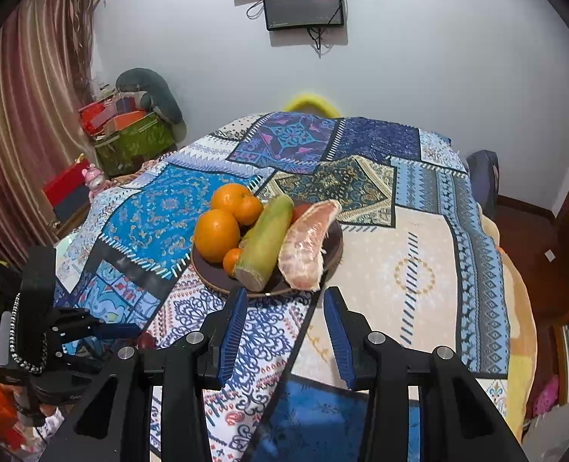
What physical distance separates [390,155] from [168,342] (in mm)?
496

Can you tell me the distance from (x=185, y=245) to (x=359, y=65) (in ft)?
4.000

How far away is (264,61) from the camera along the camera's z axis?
1.064m

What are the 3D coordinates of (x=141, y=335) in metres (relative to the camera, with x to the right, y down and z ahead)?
(-0.166, 0.120, 0.217)

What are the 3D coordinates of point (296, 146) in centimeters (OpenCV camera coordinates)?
(2.9, -19.4, 52.0)

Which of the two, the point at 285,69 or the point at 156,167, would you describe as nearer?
the point at 156,167

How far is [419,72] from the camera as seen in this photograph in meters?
0.870

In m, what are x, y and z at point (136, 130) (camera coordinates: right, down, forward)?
(-0.933, -0.640, 1.175)

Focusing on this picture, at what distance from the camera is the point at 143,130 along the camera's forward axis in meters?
1.227

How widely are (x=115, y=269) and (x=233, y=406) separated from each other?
26.5 cm

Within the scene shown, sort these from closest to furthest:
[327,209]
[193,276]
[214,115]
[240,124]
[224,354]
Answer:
[224,354] < [327,209] < [193,276] < [240,124] < [214,115]

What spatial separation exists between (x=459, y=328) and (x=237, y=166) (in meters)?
0.478

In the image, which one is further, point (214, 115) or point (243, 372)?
point (214, 115)

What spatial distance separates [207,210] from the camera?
1.212ft

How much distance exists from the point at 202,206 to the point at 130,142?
4.047ft

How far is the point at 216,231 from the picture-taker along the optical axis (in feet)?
0.840

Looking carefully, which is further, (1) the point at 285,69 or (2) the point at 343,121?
(1) the point at 285,69

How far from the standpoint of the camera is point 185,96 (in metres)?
1.295

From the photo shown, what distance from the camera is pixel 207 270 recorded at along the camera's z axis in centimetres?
26.2

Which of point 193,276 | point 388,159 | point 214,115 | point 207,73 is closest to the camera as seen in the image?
point 193,276

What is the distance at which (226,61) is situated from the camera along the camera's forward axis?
1098 mm

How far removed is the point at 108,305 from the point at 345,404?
0.304 m

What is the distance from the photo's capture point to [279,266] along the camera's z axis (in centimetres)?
22.8
